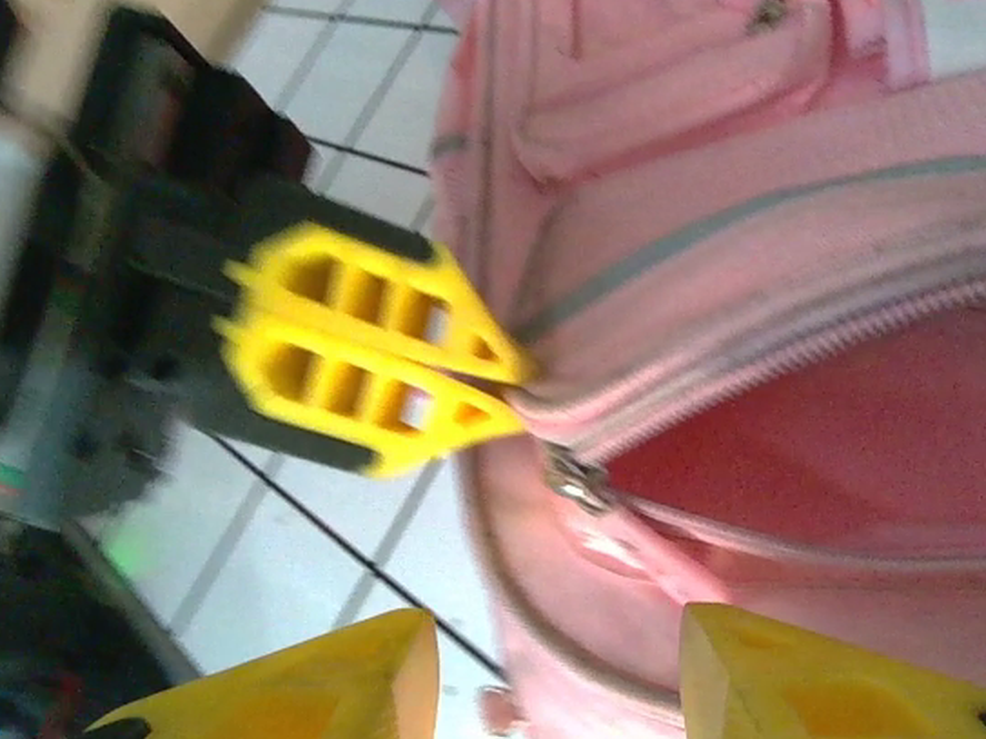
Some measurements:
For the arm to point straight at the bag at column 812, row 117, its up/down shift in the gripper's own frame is five centimetres up.
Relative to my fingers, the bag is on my right.
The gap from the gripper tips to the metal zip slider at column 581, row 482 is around five centimetres.
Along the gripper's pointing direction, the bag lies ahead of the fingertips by seventeen centimetres.
